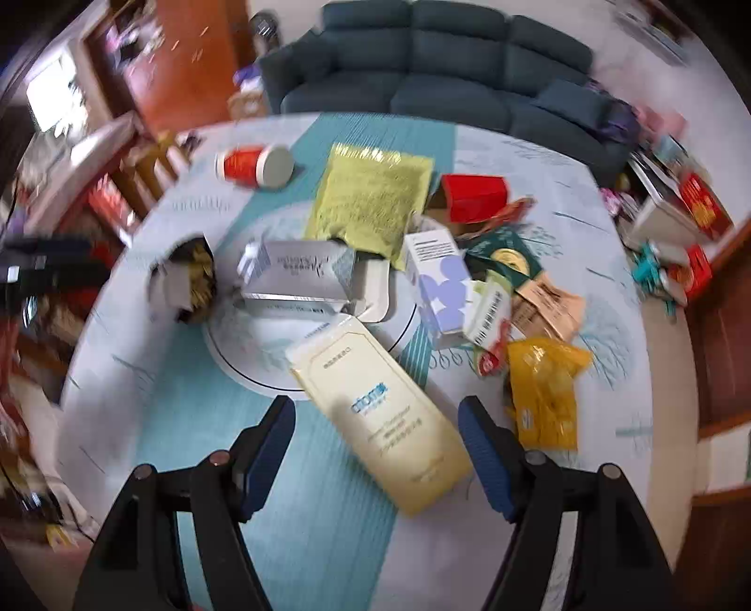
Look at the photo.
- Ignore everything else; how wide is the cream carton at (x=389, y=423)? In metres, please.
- ~0.049 m
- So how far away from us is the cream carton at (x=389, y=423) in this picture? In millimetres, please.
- ~146 mm
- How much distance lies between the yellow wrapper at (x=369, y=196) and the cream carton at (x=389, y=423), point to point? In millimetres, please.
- ~197 mm
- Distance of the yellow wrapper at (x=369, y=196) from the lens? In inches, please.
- ~9.6 in
